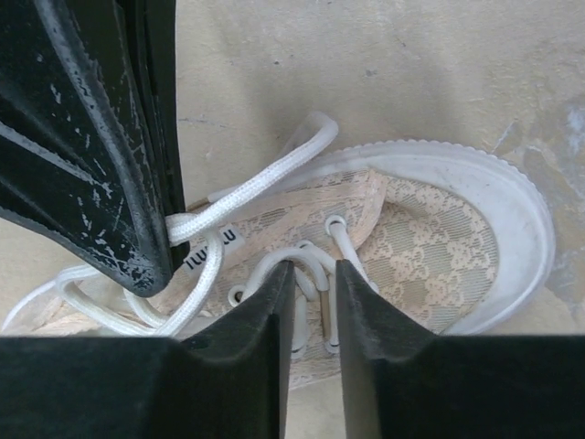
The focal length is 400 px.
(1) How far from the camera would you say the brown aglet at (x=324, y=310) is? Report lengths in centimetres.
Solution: 15.1 centimetres
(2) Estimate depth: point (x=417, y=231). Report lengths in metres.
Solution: 0.165 metres
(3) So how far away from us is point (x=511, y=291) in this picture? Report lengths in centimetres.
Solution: 14.8 centimetres
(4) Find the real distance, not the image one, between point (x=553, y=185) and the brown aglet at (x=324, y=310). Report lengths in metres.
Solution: 0.137 metres
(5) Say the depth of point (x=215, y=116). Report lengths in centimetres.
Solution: 21.2 centimetres
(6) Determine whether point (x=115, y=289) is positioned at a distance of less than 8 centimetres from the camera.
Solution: no
